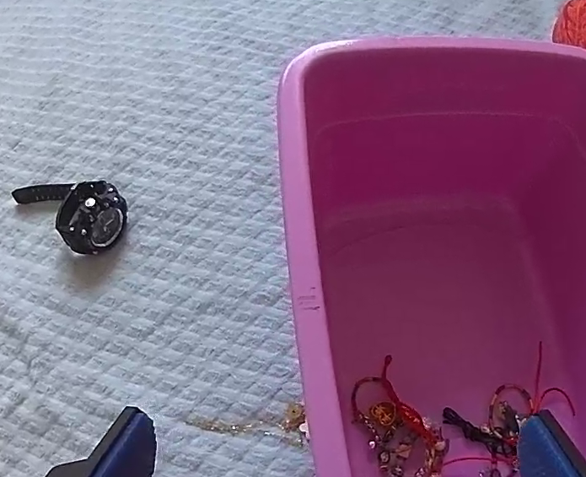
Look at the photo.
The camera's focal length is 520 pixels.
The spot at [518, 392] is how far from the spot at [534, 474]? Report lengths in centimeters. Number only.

33.0

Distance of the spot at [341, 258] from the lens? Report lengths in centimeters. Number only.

44.6

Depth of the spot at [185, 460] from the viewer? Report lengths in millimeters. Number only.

377

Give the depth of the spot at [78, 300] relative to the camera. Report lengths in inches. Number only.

17.1

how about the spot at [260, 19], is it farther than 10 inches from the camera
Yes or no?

Yes.

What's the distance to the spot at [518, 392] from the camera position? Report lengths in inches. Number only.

15.5

